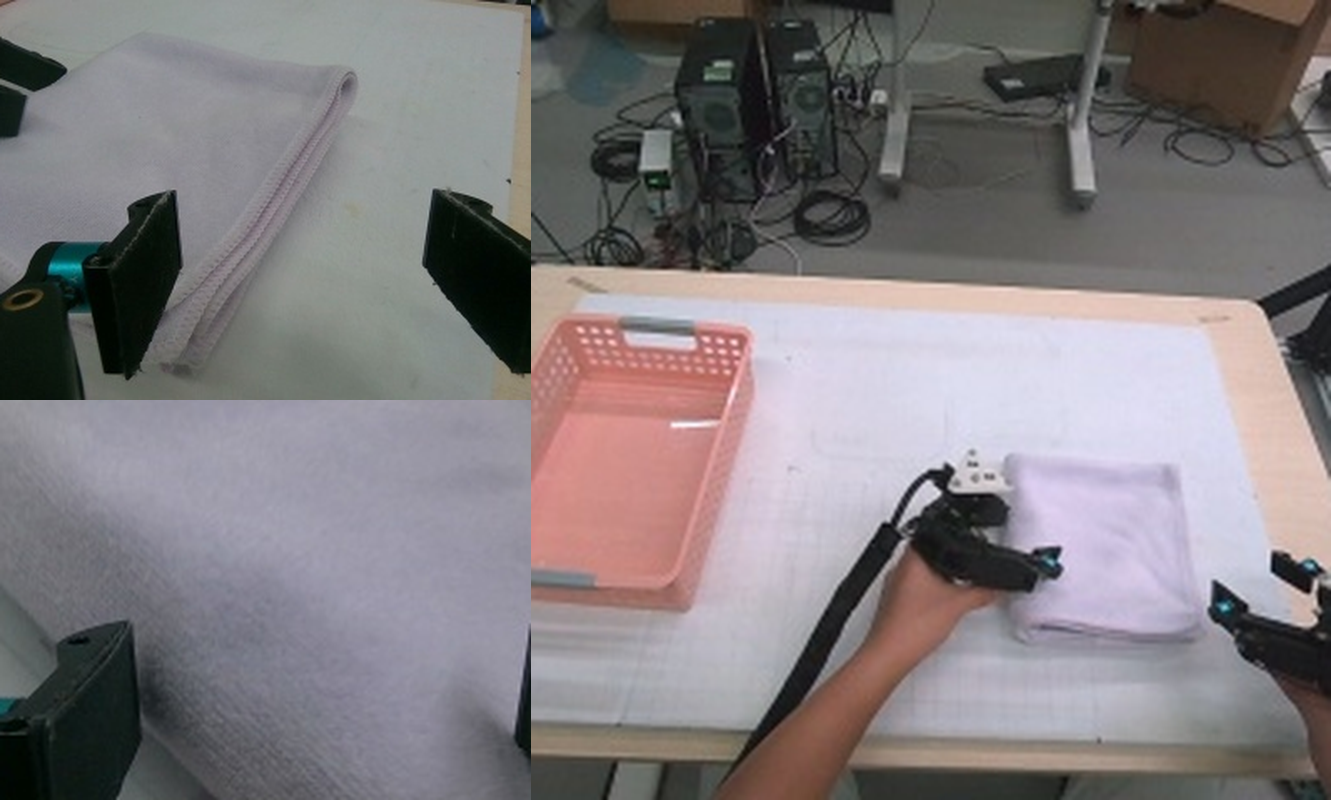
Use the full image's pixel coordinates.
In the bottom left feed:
How much distance lies between the point at <177, 484> and the towel seen at <348, 554>, point to point?
approximately 3.6 cm
What depth does the camera see the towel seen at <348, 554> at?
approximately 11.4 cm
Which would the camera see as farther away: the point at <177, 484> or the point at <309, 452>?
the point at <309, 452>
